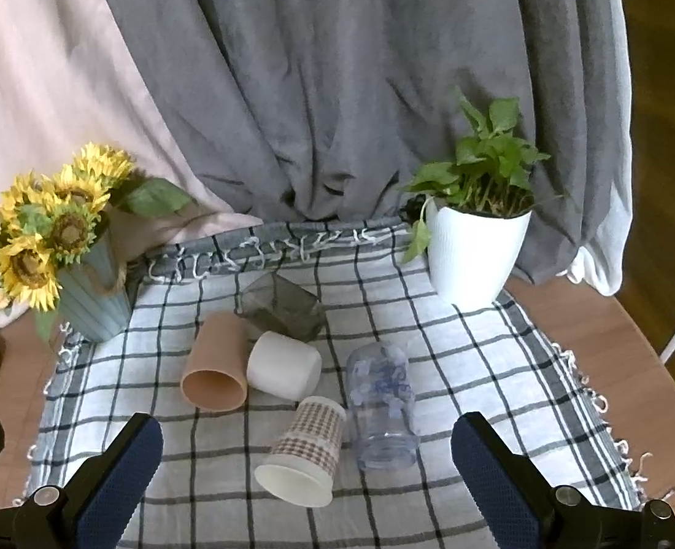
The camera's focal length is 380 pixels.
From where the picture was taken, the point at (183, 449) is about 36.4 cm away.
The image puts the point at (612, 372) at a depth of 40.7 cm.
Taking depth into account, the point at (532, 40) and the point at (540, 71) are 4.4 cm apart.
